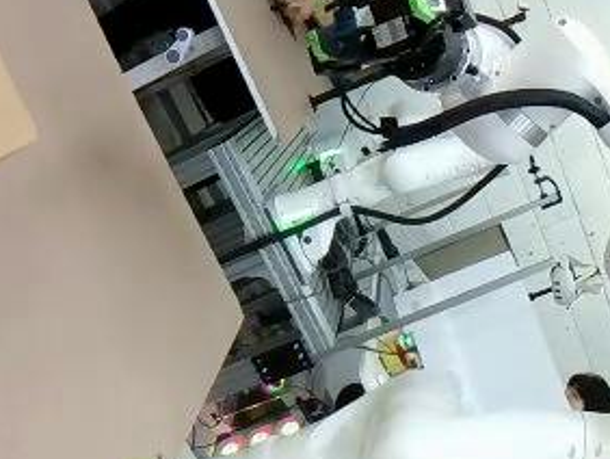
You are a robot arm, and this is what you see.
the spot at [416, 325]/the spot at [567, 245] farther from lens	the spot at [567, 245]
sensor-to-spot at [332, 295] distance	2.03 metres
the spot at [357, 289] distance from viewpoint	2.18 metres
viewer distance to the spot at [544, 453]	0.77 metres
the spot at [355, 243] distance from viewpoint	2.27 metres
